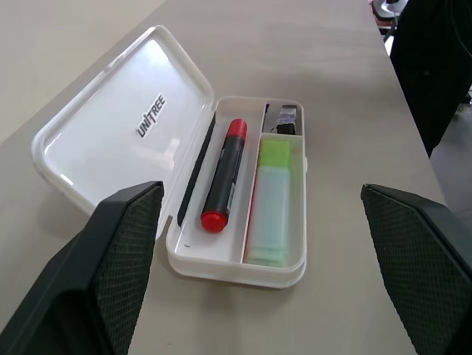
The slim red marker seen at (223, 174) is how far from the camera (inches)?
10 in.
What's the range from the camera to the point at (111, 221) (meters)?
0.07 m.
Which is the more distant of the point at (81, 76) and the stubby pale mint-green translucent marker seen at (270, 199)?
The point at (81, 76).
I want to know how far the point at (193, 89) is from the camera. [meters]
0.31 m.
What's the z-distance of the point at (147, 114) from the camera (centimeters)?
24 cm.
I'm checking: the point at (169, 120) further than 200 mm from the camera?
Yep.
